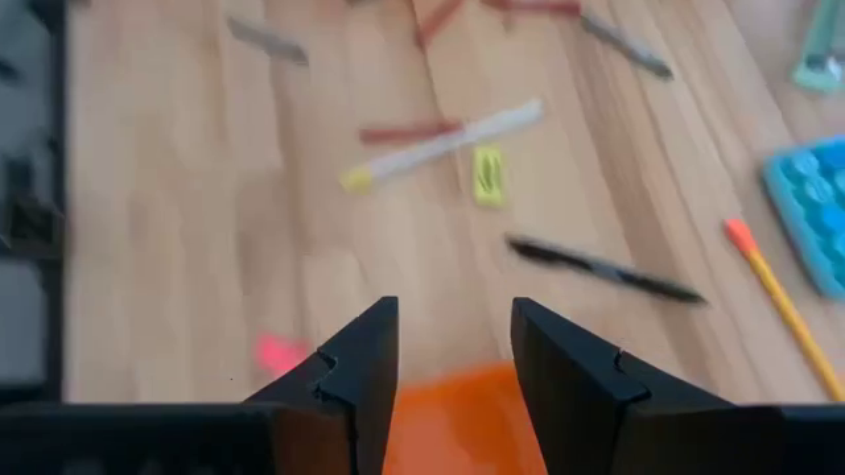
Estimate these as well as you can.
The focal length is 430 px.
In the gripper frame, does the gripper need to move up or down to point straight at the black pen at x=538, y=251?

down

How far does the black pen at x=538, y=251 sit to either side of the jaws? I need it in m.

0.078 meters to the right

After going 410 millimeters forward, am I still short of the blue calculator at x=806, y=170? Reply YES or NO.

NO

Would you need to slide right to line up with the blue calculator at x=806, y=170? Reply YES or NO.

YES

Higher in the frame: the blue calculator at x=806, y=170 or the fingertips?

the blue calculator at x=806, y=170

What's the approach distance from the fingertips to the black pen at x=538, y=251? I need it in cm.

19.8 centimeters

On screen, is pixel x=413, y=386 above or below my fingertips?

below

